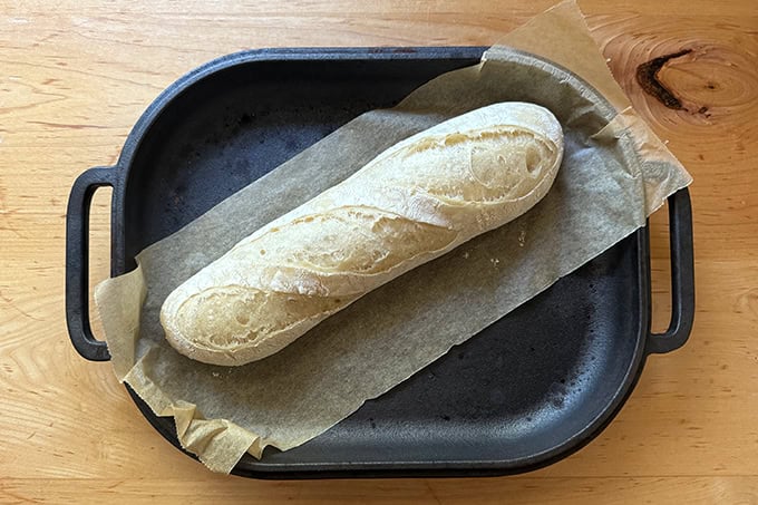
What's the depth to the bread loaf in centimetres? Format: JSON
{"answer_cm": 68.8}

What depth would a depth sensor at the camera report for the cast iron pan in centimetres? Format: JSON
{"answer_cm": 71.7}

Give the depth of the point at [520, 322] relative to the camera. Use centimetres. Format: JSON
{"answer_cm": 72.1}

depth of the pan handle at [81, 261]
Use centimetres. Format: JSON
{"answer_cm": 67.1}

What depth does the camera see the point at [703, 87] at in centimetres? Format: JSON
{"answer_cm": 74.5}

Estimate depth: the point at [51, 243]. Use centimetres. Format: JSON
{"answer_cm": 72.8}

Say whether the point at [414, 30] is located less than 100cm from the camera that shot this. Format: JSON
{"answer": true}

